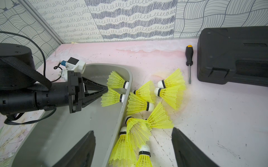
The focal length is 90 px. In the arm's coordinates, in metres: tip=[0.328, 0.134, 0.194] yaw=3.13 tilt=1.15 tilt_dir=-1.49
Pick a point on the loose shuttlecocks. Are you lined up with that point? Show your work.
Loose shuttlecocks: pixel (144, 104)
Going straight down, the gripper lands at: (147, 150)
Error right in the image: about 0.003 m
Error up in the image: about 0.101 m
Image right, in the arm's axes = (cos(yaw), sin(yaw)) = (cos(3.13), sin(3.13)) = (-1.000, 0.012)
Image up, in the arm's axes = (-sin(yaw), cos(yaw)) = (-0.012, -1.000)
Move = error right * image right + error up * image up = 0.003 * (-1.000, 0.012) + 0.101 * (-0.012, -1.000) = (-0.004, -0.101) m
Goal = tip + move = (0.328, 0.134) + (-0.004, -0.101) = (0.324, 0.033) m
Length of the move = sqrt((-0.004)^2 + (-0.101)^2) = 0.101 m
Lined up (within 0.02 m)? 0.101 >= 0.02, so no
